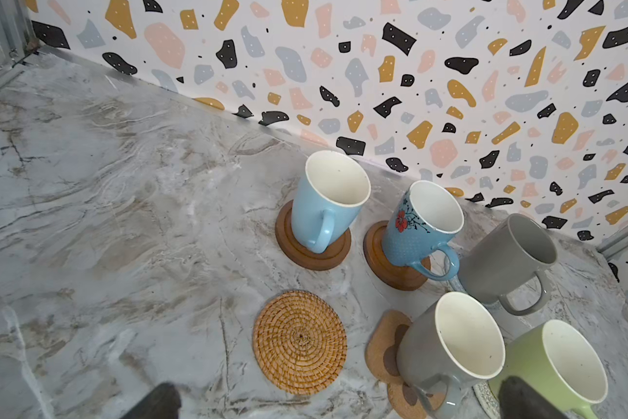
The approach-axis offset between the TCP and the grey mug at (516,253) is 11.7 inches.
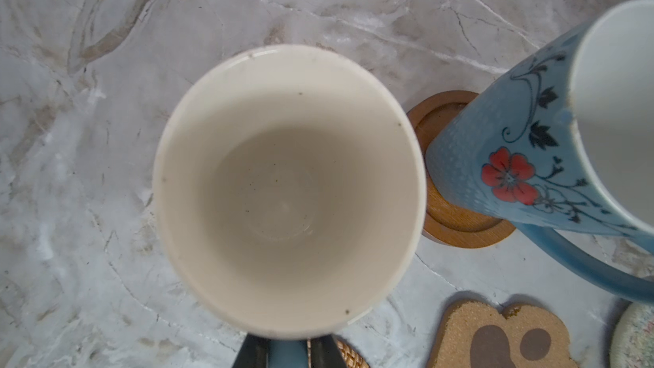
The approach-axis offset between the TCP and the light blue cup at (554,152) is 0.8 inches.
